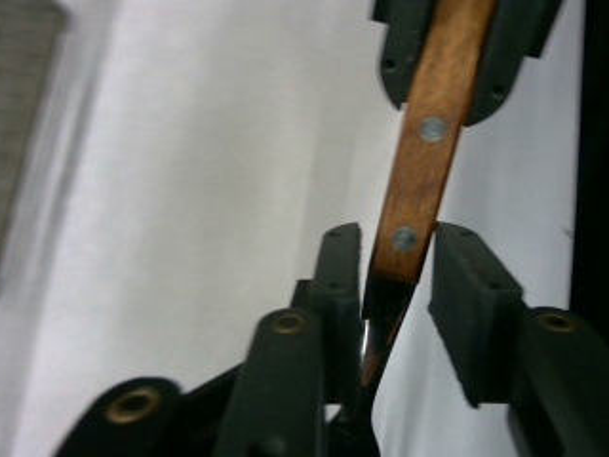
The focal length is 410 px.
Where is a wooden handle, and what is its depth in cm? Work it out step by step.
Pixel: (442, 84)
Opposite edges: (402, 130), (455, 143)
Size in the image = √((455 − 402)² + (143 − 130)²) = 55 px
True size ≈ 1.1 cm
Distance from the camera = focal length × true size ÷ size in the image = 410 × 1.1 ÷ 55 = 8.2 cm
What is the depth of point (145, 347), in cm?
16.9
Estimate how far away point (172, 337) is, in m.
0.169
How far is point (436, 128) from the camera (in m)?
0.083
